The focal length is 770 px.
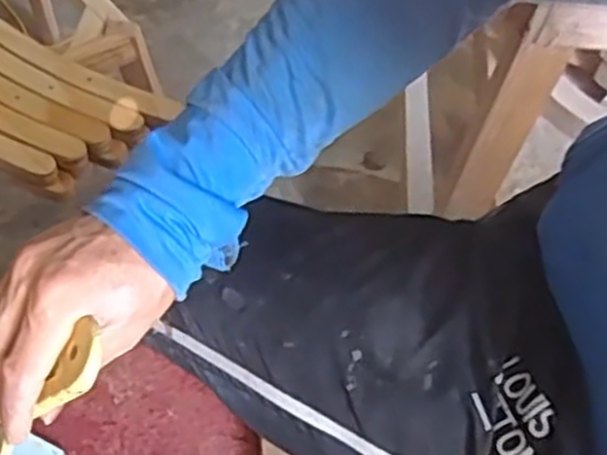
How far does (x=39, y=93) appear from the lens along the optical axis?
3.472 feet

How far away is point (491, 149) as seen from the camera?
2.987 feet

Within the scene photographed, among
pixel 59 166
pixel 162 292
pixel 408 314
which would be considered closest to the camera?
pixel 162 292

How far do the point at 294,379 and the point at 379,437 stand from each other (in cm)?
5.7

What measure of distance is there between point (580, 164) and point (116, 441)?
0.329 meters

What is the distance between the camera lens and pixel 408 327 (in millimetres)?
440

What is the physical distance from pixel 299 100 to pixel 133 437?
0.859 feet

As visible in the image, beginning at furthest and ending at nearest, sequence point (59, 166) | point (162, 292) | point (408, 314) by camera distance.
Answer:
1. point (59, 166)
2. point (408, 314)
3. point (162, 292)

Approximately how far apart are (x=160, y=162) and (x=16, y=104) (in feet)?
2.396

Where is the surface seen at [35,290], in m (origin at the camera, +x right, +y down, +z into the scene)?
(-0.130, 0.031, 0.358)

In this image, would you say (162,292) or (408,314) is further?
(408,314)

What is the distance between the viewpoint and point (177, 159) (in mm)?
398

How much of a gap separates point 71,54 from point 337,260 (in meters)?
0.874

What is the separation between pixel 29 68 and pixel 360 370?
840 millimetres

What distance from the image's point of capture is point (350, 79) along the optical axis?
41.4 cm

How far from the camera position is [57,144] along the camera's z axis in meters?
0.999

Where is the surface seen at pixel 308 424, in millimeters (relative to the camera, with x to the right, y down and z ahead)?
(0, 114, 459)

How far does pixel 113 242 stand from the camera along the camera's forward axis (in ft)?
1.245

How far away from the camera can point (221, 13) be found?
74.87 inches

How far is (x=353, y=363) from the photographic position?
1.438 feet

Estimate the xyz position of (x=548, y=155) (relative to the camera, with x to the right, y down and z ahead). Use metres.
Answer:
(0.351, -0.110, 1.270)
